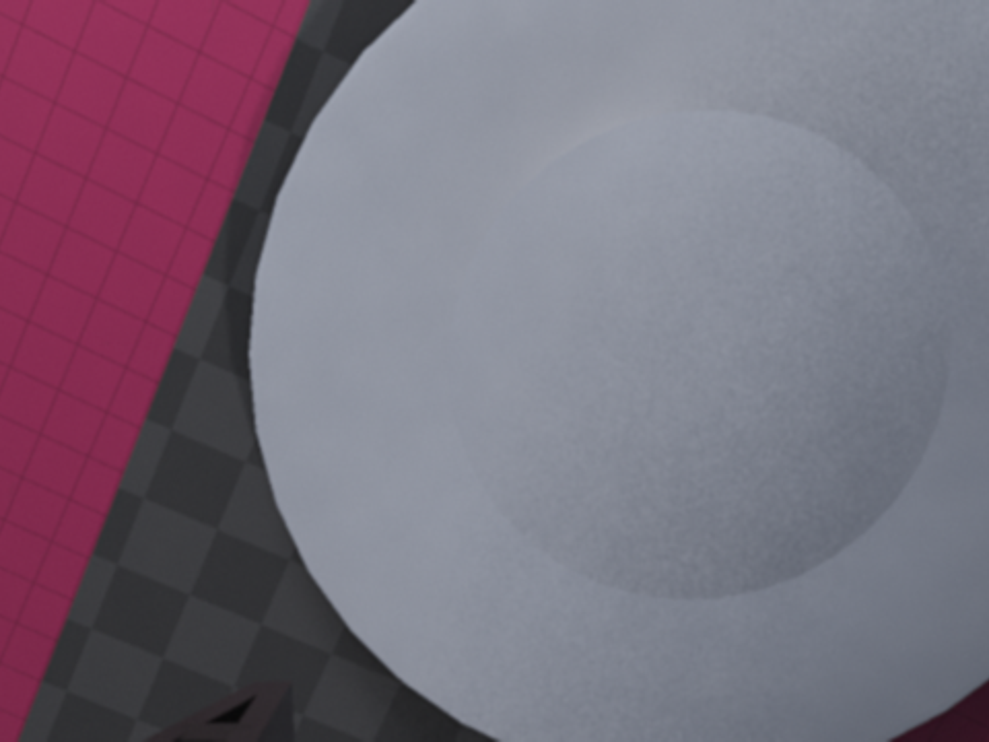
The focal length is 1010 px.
the plate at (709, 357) approach depth from the fingertips: 0.189 m
the surface at (755, 161) approach depth from the fingertips: 0.190 m
the surface at (637, 339) approach depth from the fingertips: 0.189 m
the surface at (755, 161) side-to-side offset relative to the gripper: 0.042 m right
